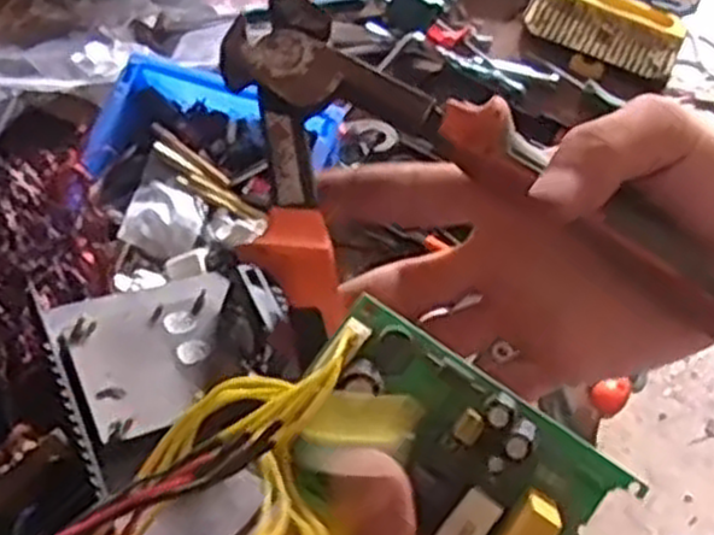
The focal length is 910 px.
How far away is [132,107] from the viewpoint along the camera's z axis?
2.981ft

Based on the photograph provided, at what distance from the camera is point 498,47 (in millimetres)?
1035

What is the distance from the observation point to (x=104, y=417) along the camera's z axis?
0.68 m

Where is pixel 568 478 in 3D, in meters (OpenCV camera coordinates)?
(0.055, 0.054, 0.231)

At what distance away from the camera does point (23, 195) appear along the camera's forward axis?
0.83 metres

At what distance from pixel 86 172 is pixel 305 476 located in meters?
0.71

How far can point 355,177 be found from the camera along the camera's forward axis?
0.30 m

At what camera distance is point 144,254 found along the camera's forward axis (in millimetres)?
869

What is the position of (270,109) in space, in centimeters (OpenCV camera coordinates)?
(-2.4, -4.9, 28.1)

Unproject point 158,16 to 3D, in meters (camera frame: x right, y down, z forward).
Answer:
(-0.213, -0.283, 1.044)

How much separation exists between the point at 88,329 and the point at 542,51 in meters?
0.60

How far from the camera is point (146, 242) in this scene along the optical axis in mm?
871

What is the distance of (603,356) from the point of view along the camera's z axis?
299 mm

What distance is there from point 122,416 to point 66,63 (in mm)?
440

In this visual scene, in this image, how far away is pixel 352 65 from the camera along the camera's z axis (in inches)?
11.04
